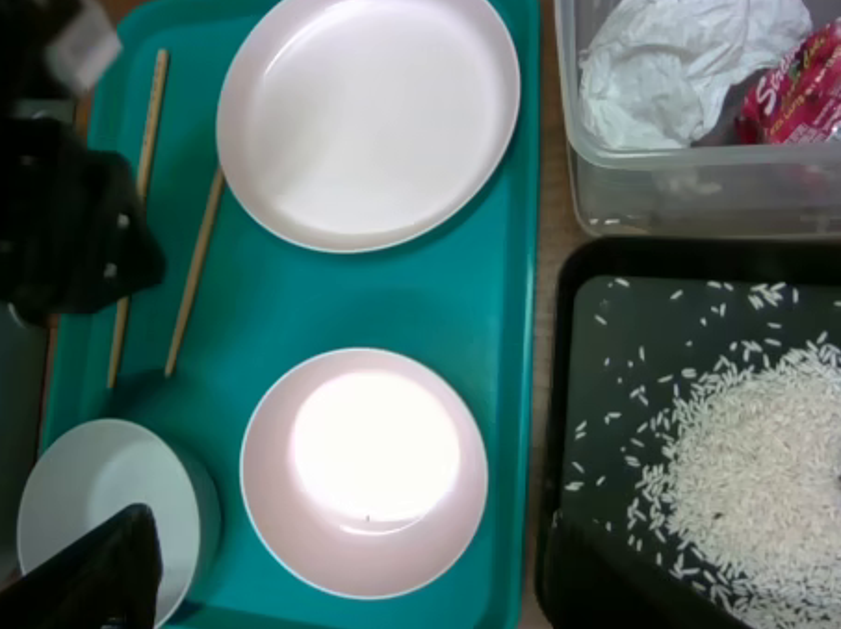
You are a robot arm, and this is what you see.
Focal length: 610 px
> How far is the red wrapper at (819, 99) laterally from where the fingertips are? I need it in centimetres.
22.7 cm right
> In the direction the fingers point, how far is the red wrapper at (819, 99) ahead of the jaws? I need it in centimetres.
~23.7 cm
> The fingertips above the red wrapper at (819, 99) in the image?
no
